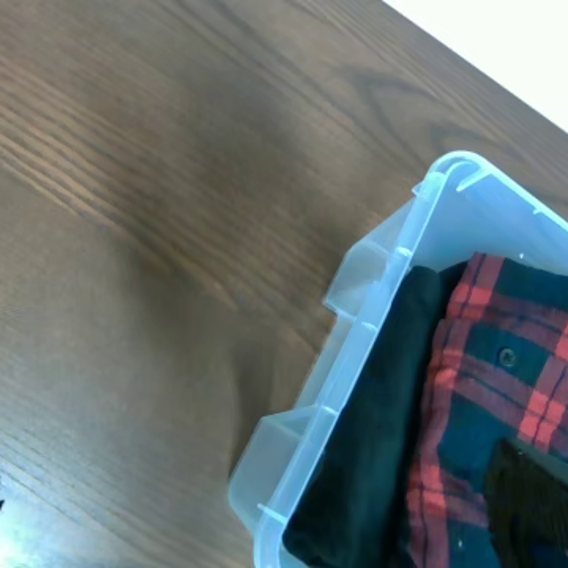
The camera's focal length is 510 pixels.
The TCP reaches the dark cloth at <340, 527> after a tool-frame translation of 7.0 cm right, 20.1 cm down and 14.7 cm forward.
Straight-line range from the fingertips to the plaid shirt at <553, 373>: 30.9 cm.
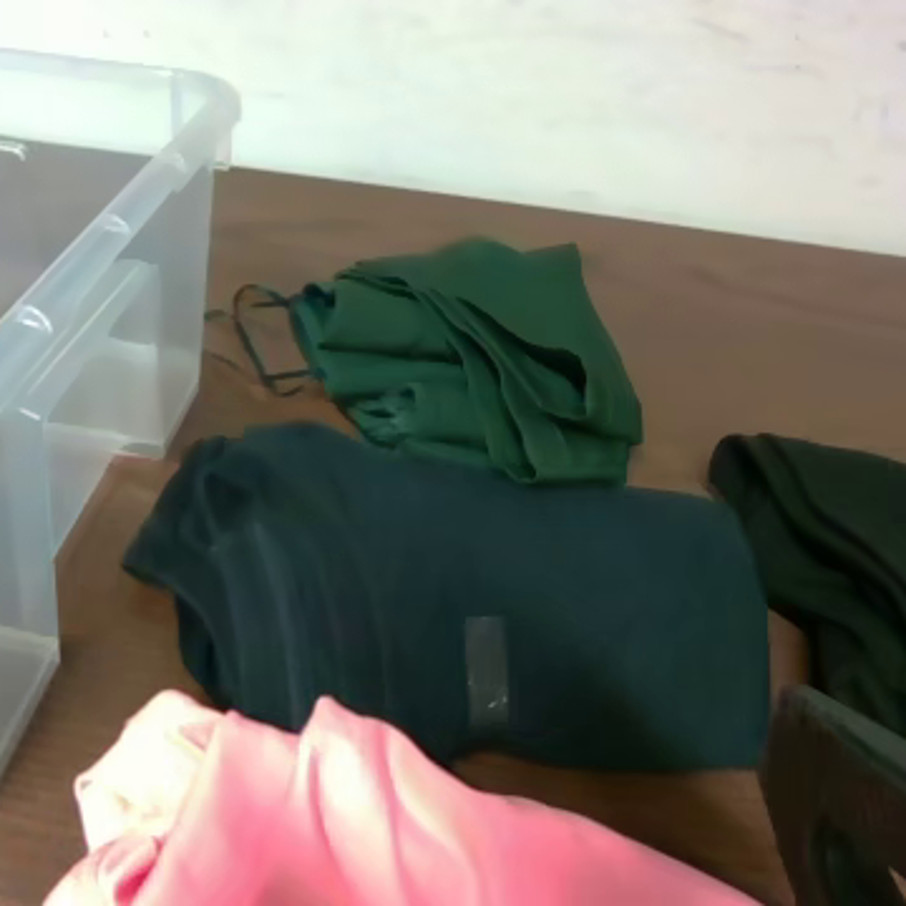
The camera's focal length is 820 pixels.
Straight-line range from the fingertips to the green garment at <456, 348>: 26.8 cm.
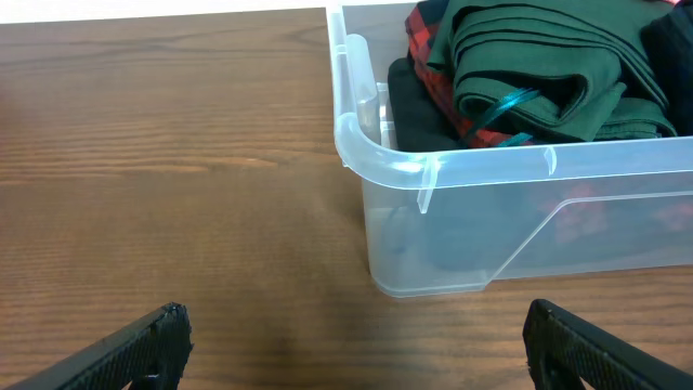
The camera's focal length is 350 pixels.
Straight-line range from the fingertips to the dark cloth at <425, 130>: 19.7 cm.
